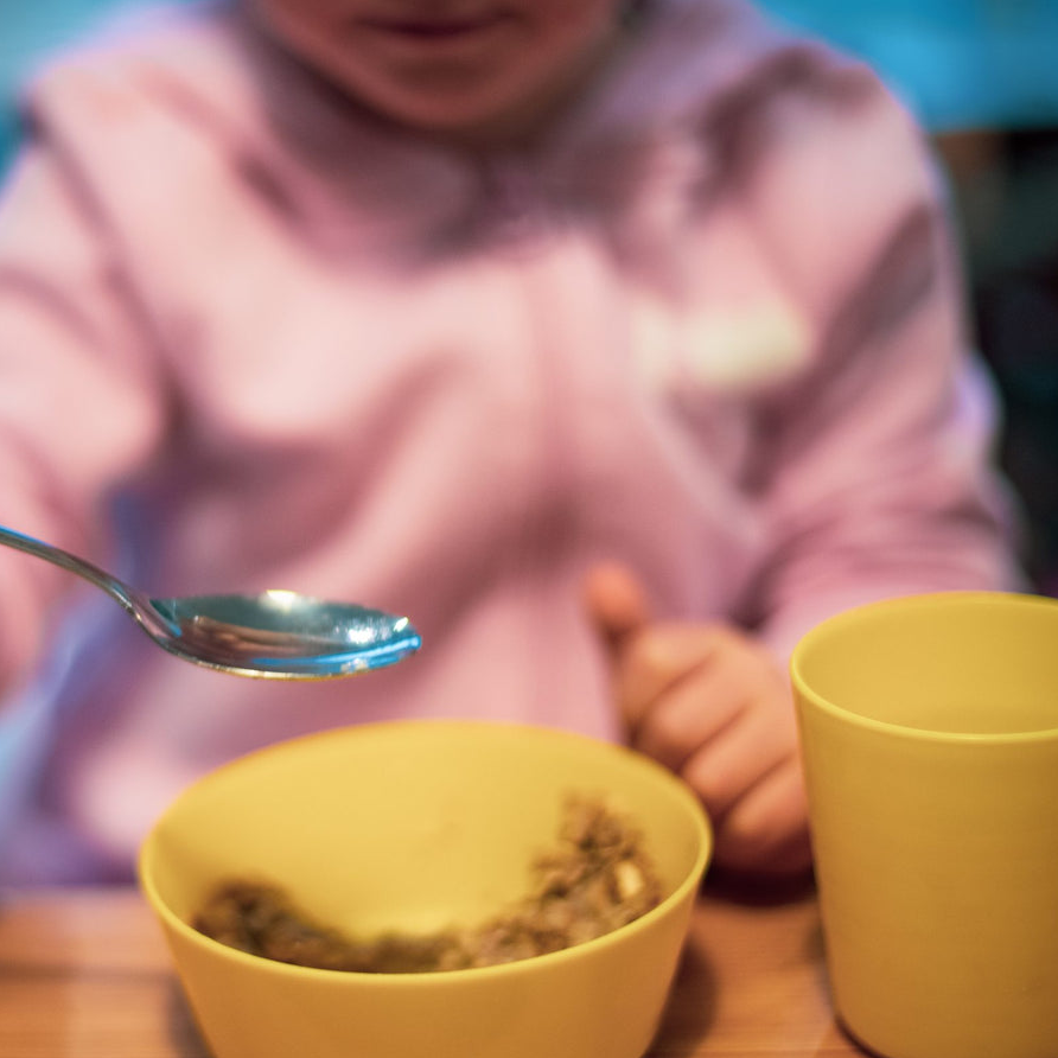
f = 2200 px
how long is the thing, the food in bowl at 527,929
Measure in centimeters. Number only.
9.8

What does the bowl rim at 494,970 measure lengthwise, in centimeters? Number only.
11.1

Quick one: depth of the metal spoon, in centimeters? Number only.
48.0

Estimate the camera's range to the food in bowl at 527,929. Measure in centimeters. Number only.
46.4

